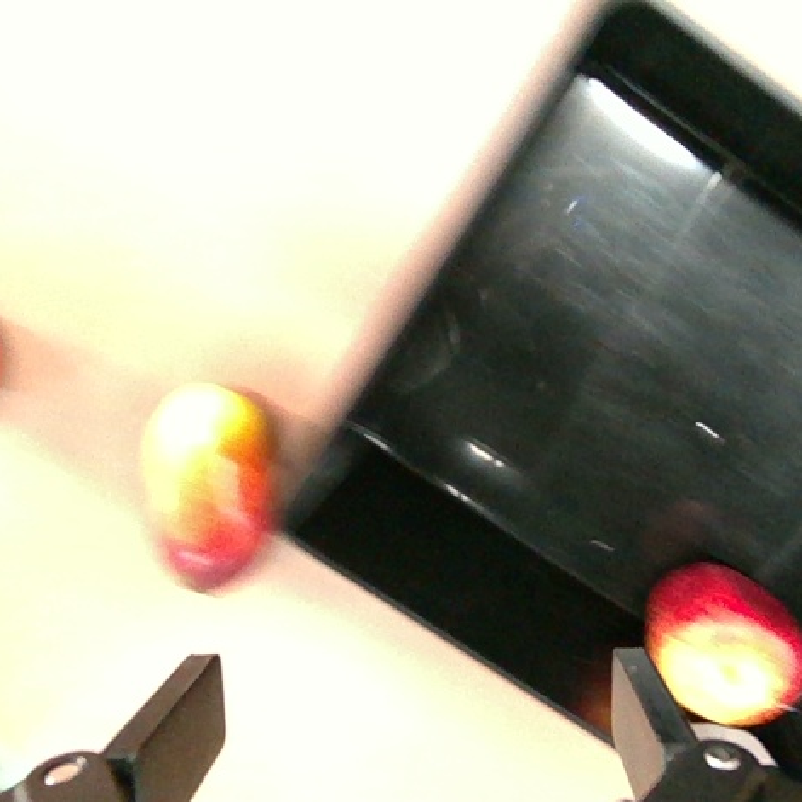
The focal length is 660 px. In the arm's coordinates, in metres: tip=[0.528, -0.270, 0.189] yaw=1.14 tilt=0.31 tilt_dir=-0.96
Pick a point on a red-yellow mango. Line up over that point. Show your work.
Red-yellow mango: pixel (208, 484)
Where the gripper would land: (502, 403)
Gap right in the image ≈ -0.151 m
Gap up in the image ≈ -0.036 m
Image right, in the arm's axes = (cos(yaw), sin(yaw)) = (cos(1.14), sin(1.14)) = (0.418, 0.909)
Image up, in the arm's axes = (-sin(yaw), cos(yaw)) = (-0.909, 0.418)
Move = gap right × image right + gap up × image up = -0.151 × (0.418, 0.909) + (-0.036) × (-0.909, 0.418) = (-0.030, -0.152) m
New position = tip + move = (0.528, -0.270) + (-0.030, -0.152) = (0.498, -0.422) m
Distance to move = √((-0.030)² + (-0.152)²) = 0.155 m
Lined up before moving (within 0.02 m)? 0.155 ≥ 0.02, so no
